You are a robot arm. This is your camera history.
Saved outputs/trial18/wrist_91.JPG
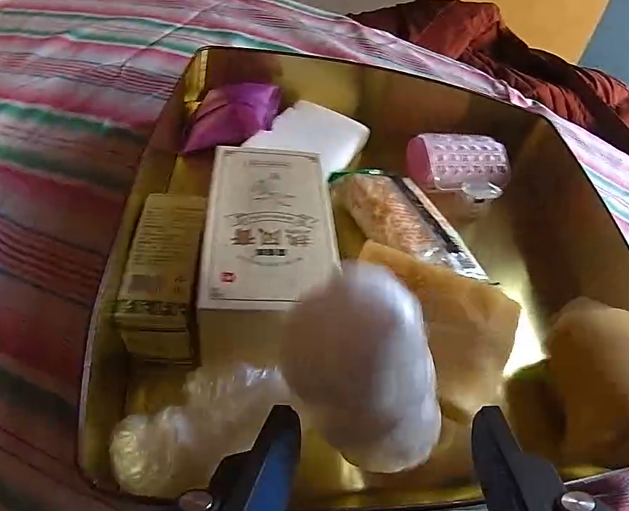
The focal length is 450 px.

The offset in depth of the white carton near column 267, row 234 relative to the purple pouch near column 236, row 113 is -3.6 inches.
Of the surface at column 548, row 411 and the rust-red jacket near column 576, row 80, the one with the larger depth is the rust-red jacket near column 576, row 80.
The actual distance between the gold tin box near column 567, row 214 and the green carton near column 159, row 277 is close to 10.8 inches.
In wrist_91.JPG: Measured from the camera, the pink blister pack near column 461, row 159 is 11.2 inches away.
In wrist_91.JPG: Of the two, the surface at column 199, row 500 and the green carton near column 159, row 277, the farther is the green carton near column 159, row 277.
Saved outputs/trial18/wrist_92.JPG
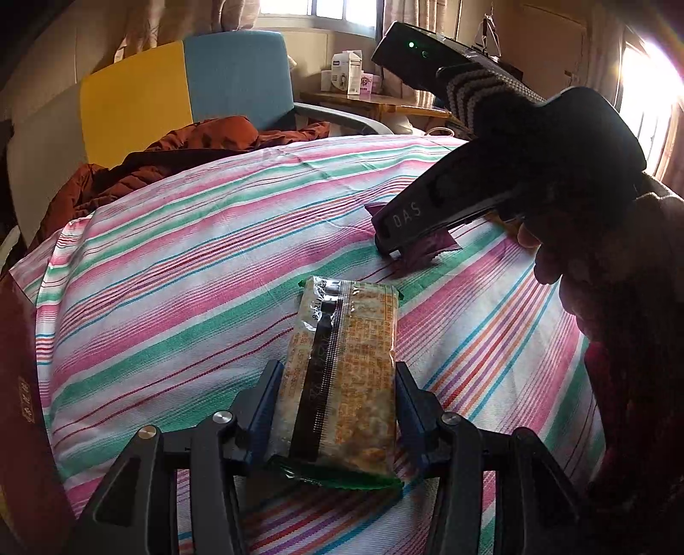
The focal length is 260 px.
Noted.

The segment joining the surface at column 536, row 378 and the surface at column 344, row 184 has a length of 10.1 inches.
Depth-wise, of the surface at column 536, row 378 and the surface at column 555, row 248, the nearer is the surface at column 555, row 248.
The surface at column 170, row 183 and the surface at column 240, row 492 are 13.7 inches apart.
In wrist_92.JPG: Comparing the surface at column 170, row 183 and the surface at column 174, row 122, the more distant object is the surface at column 174, row 122.
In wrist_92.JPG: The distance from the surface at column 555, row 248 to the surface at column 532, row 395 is 3.5 inches.
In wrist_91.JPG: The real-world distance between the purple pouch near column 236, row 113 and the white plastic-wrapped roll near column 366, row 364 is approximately 8.1 inches.
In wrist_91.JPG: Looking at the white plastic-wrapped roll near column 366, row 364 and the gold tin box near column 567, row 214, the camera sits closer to the white plastic-wrapped roll.
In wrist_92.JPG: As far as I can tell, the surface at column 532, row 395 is 4.5 inches from the camera.
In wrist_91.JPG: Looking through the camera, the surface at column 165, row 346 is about 6.8 inches away.
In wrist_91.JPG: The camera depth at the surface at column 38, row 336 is 7.1 inches.
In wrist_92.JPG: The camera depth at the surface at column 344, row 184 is 10.7 inches.
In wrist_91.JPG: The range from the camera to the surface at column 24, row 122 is 10.9 inches.
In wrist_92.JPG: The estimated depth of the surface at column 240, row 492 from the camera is 3.2 inches.
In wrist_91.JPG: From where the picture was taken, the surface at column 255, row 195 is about 7.4 inches away.
